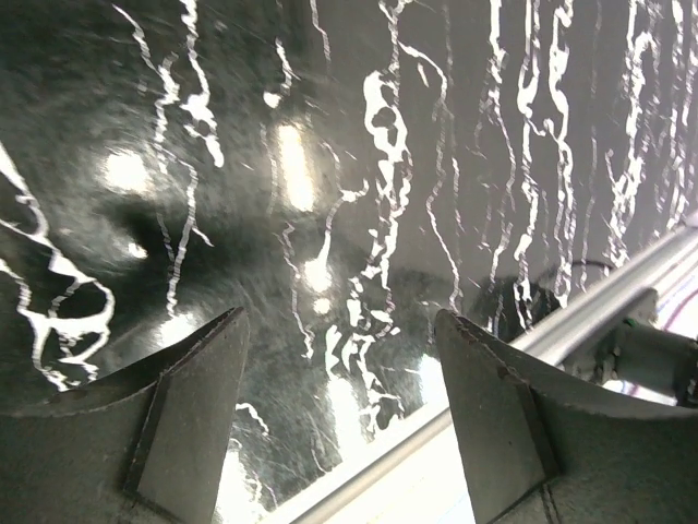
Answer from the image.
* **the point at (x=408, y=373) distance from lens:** 0.263 meters
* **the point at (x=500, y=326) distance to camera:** 0.317 meters
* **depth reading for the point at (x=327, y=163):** 0.197 meters
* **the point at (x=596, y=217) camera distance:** 0.381 meters
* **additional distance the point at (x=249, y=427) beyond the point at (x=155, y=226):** 0.043 meters
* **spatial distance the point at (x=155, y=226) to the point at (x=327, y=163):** 0.081 meters
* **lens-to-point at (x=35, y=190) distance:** 0.133 meters
